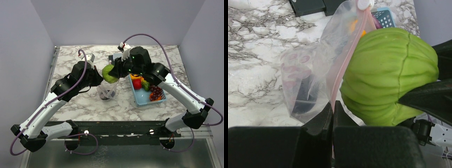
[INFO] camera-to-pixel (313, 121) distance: 86 mm
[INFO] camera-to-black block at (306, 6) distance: 421 mm
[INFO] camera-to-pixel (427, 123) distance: 470 mm
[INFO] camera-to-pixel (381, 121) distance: 123 mm
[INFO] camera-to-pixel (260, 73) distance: 375 mm
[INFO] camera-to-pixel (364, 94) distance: 118 mm
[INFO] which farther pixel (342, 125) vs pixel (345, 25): pixel (345, 25)
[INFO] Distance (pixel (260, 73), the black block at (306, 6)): 246 mm
